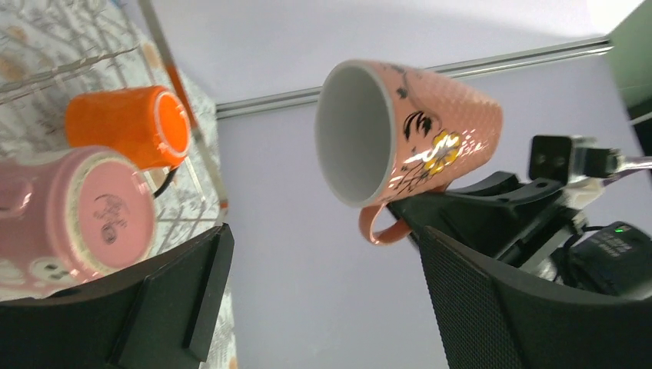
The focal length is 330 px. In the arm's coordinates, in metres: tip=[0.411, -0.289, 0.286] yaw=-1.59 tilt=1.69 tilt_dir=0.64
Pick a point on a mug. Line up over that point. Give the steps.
Mug: at (408, 127)
Going straight down, the gripper lands: left of the image
Error right in the image ≈ -0.037 m, ignoring height (the point only appears right of the landing spot because of the viewpoint)
Error up in the image ≈ 0.015 m
Image right, in the arm's axes = (cos(yaw), sin(yaw)) = (cos(-1.59), sin(-1.59)) = (-0.019, -1.000)
Image up, in the arm's axes = (-sin(yaw), cos(yaw)) = (1.000, -0.019)
Move = error right × image right + error up × image up = -0.037 × (-0.019, -1.000) + 0.015 × (1.000, -0.019) = (0.016, 0.037) m
Target = tip + move = (0.411, -0.289) + (0.016, 0.037) = (0.427, -0.252) m
Distance to move = √(0.016² + 0.037²) = 0.040 m
Lined up already (within 0.02 m)? 0.040 ≥ 0.02, so no
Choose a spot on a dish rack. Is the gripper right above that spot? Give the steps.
Dish rack: at (75, 50)
Going straight down, the gripper lands: left of the image
Error right in the image ≈ -0.177 m, ignoring height (the point only appears right of the landing spot because of the viewpoint)
Error up in the image ≈ 0.260 m
Image right, in the arm's axes = (cos(yaw), sin(yaw)) = (cos(-1.59), sin(-1.59)) = (-0.019, -1.000)
Image up, in the arm's axes = (-sin(yaw), cos(yaw)) = (1.000, -0.019)
Move = error right × image right + error up × image up = -0.177 × (-0.019, -1.000) + 0.260 × (1.000, -0.019) = (0.263, 0.172) m
Target = tip + move = (0.411, -0.289) + (0.263, 0.172) = (0.674, -0.117) m
Distance to move = √(0.263² + 0.172²) = 0.314 m
Lined up (within 0.02 m)? 0.314 ≥ 0.02, so no
